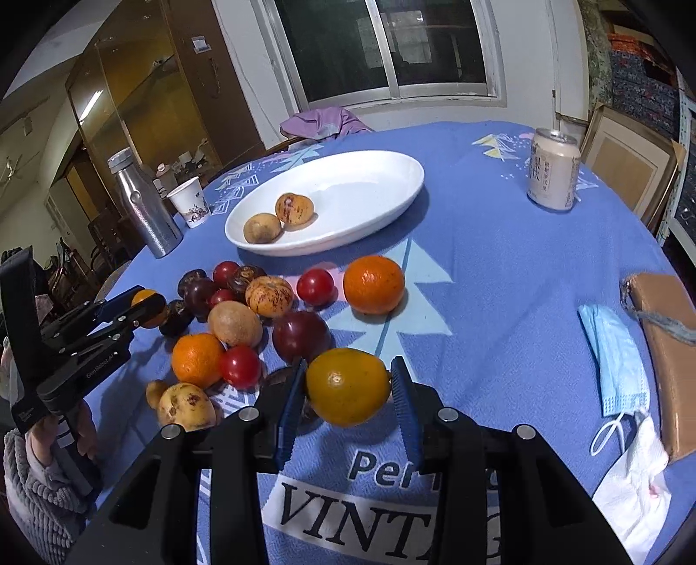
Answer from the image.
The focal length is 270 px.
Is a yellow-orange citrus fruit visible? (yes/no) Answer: Yes.
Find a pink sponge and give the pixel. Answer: I can't tell, because I don't see any pink sponge.
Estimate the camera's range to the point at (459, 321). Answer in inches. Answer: Roughly 7.1 inches.
